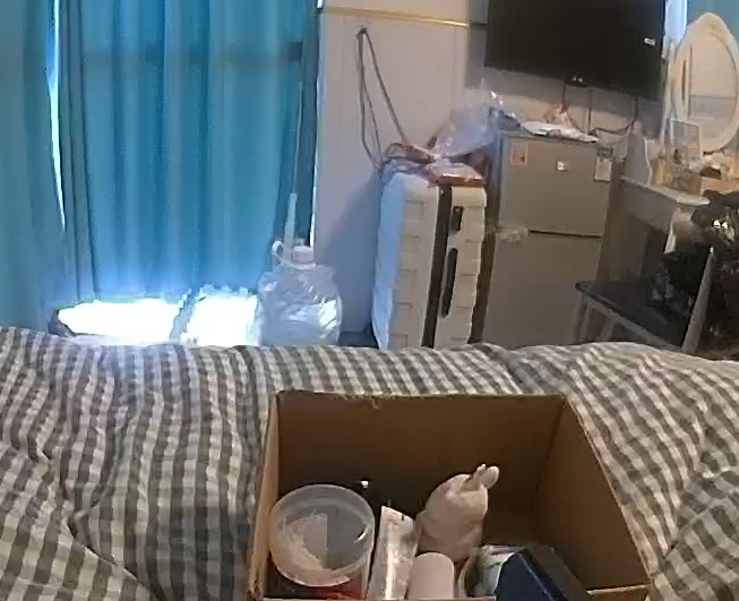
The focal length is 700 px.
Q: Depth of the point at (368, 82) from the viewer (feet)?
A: 7.8 feet.
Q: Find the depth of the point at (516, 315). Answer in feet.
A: About 7.5 feet from the camera.
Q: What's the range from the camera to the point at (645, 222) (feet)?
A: 7.7 feet.
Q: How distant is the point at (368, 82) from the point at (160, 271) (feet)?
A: Straight line: 3.4 feet.
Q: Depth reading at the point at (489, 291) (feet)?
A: Estimated at 7.3 feet.
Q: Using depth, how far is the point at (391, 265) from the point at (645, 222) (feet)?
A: Best guess: 3.1 feet.
